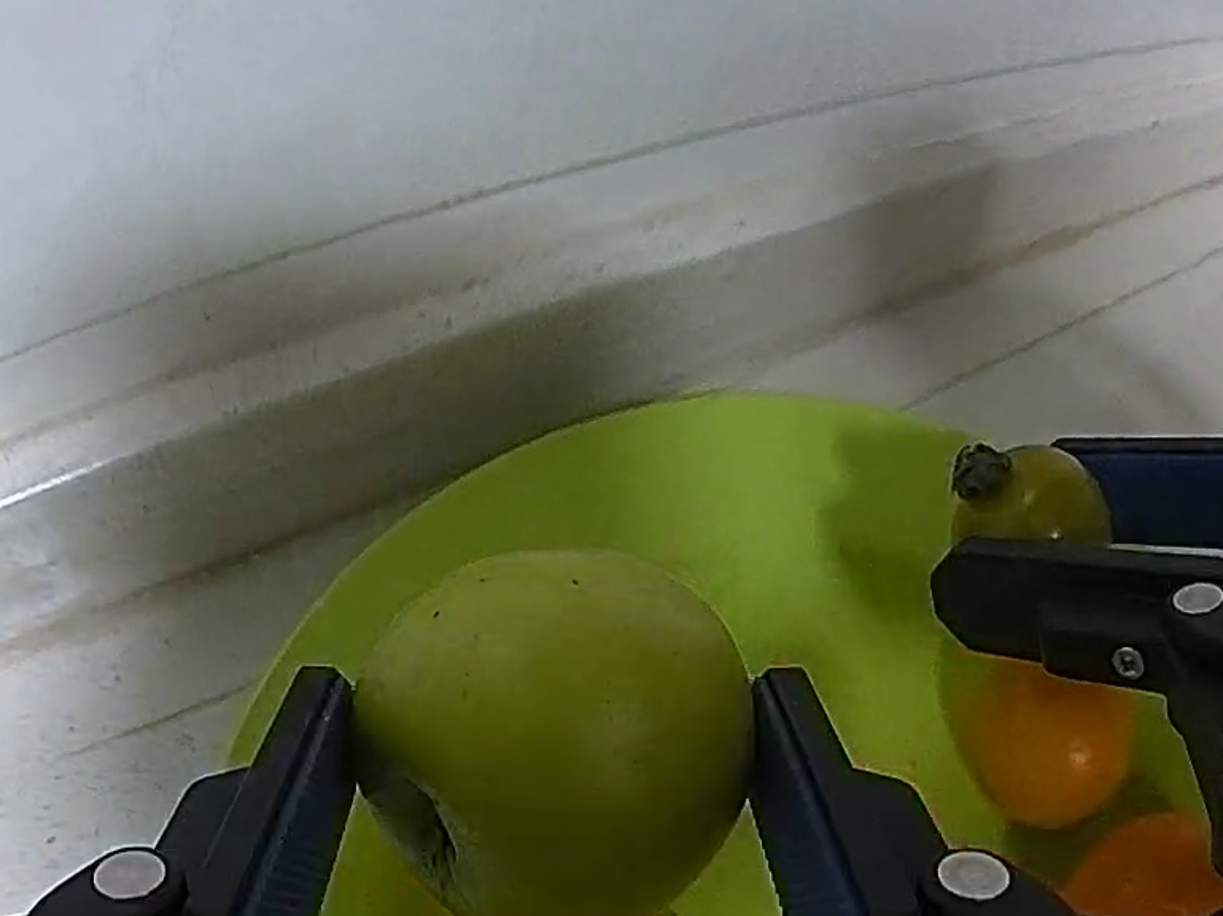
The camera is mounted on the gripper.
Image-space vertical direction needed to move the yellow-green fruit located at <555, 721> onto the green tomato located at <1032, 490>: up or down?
Up.

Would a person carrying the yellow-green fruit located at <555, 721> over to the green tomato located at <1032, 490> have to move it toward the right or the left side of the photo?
Right.

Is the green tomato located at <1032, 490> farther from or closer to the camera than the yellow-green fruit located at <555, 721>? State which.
Farther.

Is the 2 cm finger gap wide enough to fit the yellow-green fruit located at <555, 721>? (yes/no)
No.

